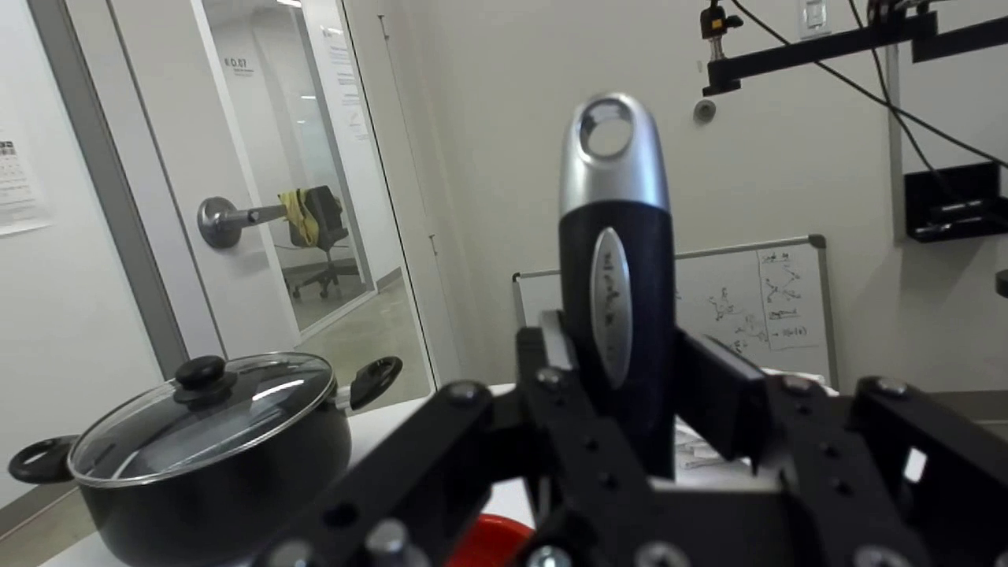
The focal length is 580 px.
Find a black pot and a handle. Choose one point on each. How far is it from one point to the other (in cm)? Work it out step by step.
Black pot: pixel (201, 465), depth ~ 48.2 cm
Handle: pixel (617, 270), depth ~ 14.2 cm
Difference in the image plane ~ 32.0 cm
Depth difference = 48.2 - 14.2 = 34.0 cm
Distance = sqrt(difference in the image plane**2 + depth difference**2) = sqrt(32.0**2 + 34.0**2) = 46.7 cm
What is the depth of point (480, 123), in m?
1.885
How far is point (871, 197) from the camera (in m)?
1.595
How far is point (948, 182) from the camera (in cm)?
151.7
